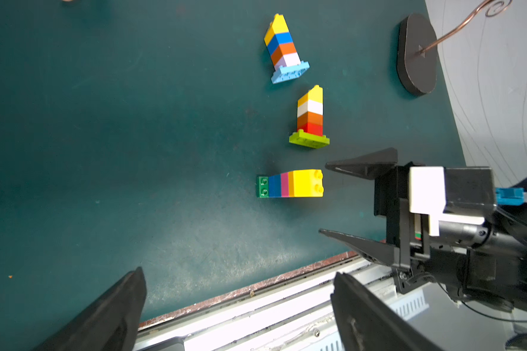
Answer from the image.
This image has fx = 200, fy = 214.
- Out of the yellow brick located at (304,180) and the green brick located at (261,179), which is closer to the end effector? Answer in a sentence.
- The yellow brick, it's closer.
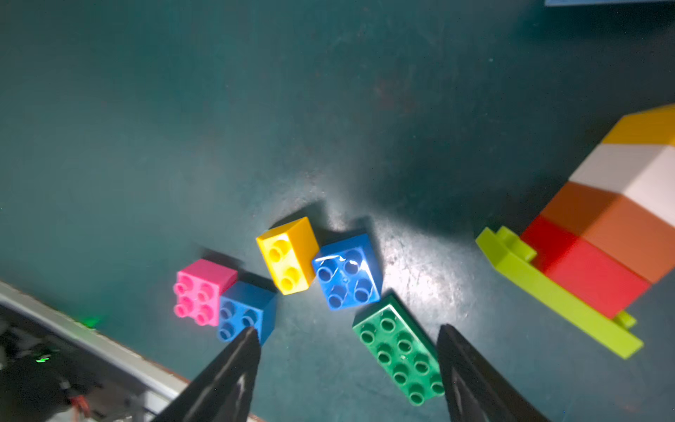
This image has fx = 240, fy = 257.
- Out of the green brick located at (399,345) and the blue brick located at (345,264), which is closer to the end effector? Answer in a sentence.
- The blue brick, it's closer.
